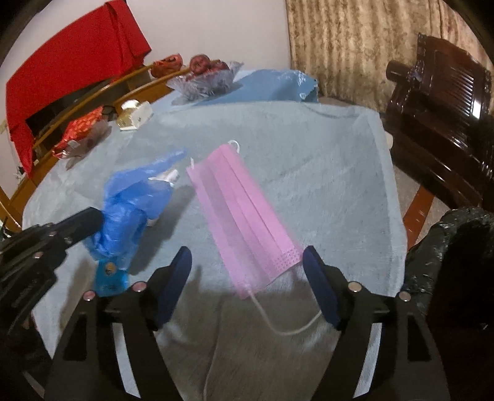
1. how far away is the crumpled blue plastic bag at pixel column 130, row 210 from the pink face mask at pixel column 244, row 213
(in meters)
0.106 m
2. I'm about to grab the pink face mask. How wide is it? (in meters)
0.064 m
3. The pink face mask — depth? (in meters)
0.186 m
